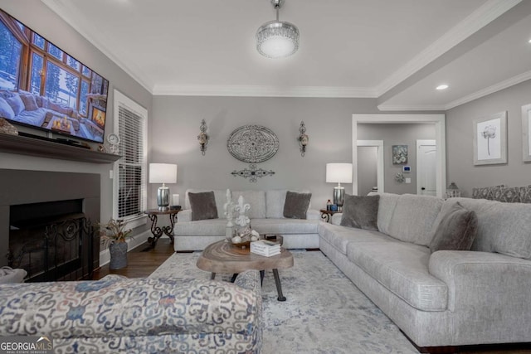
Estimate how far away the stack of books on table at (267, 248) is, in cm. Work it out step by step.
Edge pixels: (249, 244), (280, 251)
Real size ~ 27.9 cm
Size in pixels = sqrt((280 - 249)**2 + (251 - 244)**2) = 32 px
Focal length ~ 260 px
Depth = focal length * real size / size in pixels = 260 * 27.9 / 32 = 226.7 cm
